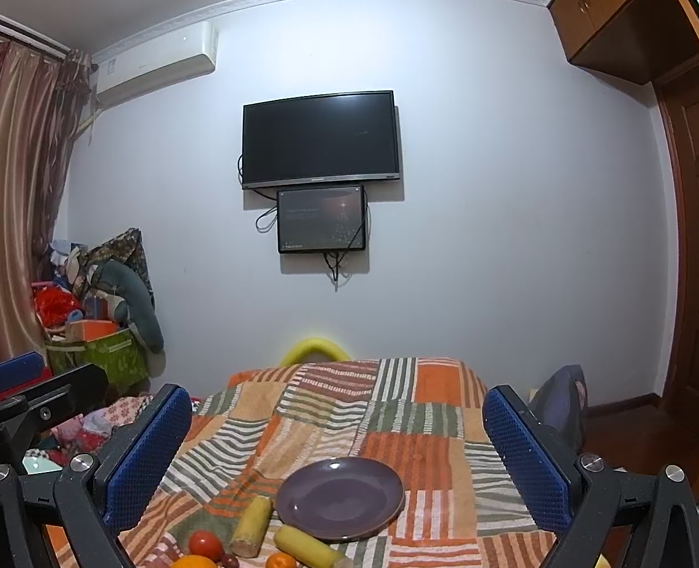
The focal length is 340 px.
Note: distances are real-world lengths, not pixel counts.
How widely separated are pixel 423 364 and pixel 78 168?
2308 mm

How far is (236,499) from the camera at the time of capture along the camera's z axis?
442mm

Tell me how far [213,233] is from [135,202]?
0.557 meters

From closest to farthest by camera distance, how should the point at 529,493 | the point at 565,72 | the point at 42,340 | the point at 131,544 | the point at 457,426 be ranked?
1. the point at 529,493
2. the point at 131,544
3. the point at 457,426
4. the point at 42,340
5. the point at 565,72

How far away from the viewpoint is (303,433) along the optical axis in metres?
0.657

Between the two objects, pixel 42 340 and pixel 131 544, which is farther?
pixel 42 340

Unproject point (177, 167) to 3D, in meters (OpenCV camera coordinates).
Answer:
(-0.897, -0.623, 1.582)

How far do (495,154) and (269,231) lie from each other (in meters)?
1.133

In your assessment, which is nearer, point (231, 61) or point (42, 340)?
point (42, 340)

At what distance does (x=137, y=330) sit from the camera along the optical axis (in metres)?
1.532

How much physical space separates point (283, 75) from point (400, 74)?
0.583 metres

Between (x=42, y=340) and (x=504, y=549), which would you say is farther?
(x=42, y=340)

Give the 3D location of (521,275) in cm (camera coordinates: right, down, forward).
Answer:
(81.2, -4.5, 148.8)

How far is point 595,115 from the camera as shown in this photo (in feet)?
4.471

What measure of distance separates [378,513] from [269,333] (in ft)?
4.224

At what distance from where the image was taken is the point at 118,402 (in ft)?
3.397

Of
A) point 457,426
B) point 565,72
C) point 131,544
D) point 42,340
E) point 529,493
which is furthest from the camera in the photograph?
point 565,72

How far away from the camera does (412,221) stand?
1.513 metres

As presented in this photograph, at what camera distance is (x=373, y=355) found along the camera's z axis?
1.583 m

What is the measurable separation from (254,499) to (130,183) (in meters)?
1.848

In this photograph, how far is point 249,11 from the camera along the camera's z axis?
1469mm

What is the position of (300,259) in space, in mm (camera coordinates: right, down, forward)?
(-225, -112, 1572)

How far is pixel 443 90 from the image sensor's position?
1.440 meters
